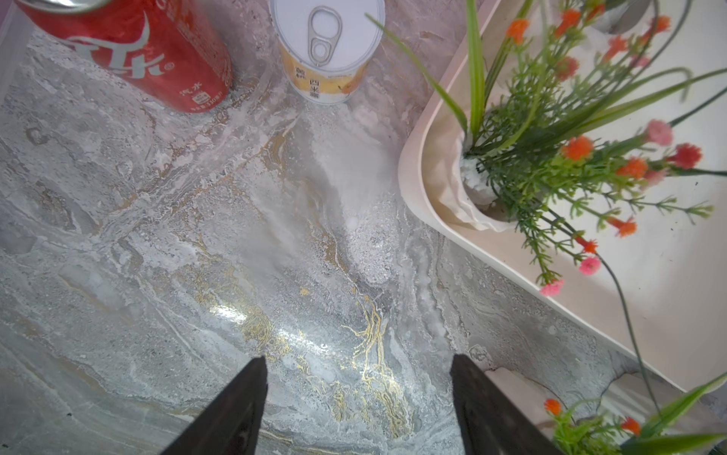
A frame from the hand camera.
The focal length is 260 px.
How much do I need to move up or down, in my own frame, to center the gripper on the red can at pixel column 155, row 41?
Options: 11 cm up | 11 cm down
11 cm up
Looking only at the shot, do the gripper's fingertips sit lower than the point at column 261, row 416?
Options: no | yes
no
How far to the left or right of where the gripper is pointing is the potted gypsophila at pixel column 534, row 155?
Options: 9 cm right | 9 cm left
9 cm right
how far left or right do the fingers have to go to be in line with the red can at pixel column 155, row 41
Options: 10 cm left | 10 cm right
10 cm left
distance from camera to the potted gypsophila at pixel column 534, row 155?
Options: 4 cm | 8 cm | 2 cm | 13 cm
13 cm
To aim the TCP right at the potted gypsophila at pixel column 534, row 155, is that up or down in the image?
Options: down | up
up
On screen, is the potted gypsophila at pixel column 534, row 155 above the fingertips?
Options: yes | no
yes
